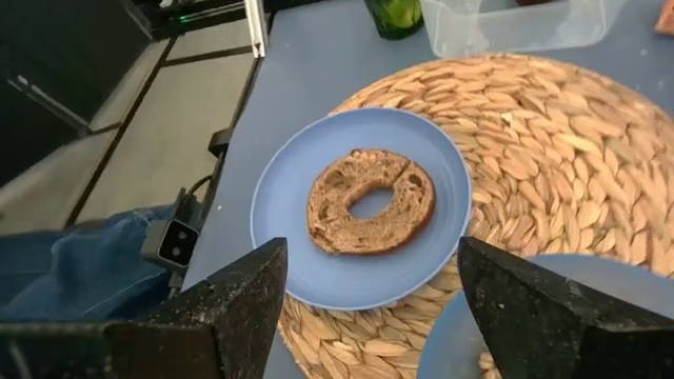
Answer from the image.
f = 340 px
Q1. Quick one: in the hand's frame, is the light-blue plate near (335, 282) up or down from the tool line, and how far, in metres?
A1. Move 0.114m down.

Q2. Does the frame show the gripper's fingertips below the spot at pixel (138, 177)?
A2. Yes.

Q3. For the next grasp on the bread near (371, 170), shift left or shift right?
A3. Should be right.

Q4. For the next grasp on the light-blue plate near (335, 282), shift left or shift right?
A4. Should be left.

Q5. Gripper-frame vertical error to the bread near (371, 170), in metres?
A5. It's 0.034m down in the gripper's frame.

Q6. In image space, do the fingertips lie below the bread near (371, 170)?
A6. Yes.

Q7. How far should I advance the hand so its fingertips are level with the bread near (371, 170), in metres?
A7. Still 0.200m.

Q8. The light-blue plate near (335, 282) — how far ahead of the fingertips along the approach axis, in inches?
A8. About 5.6in along the axis.

